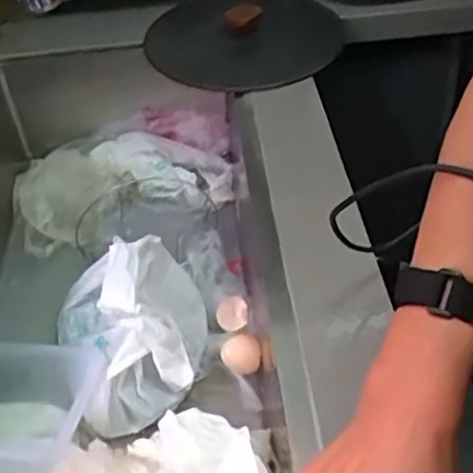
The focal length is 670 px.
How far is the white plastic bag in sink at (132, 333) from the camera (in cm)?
73.3
